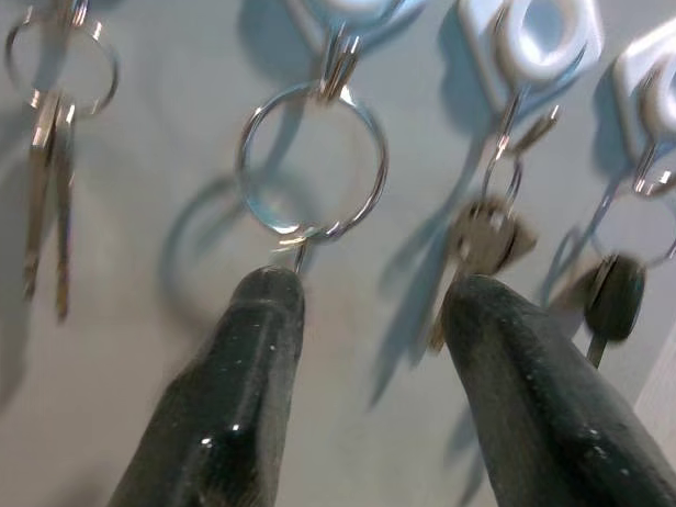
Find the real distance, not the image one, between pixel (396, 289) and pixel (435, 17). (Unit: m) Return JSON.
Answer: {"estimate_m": 0.081}
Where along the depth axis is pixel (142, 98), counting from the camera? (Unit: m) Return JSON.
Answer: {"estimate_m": 0.108}
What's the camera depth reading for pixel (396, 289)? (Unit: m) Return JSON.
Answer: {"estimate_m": 0.145}
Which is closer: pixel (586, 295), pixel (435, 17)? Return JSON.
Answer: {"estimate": "pixel (435, 17)"}
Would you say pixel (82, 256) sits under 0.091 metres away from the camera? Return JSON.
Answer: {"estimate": false}
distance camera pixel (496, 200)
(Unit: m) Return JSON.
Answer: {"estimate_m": 0.135}
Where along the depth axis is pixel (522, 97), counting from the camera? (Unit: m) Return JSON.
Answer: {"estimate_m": 0.135}
